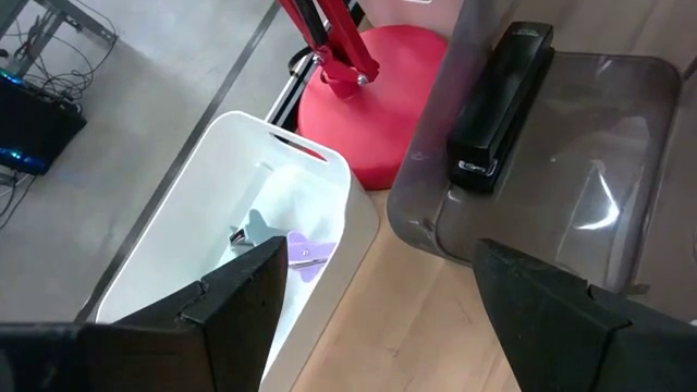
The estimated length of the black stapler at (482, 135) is 4.8 inches.
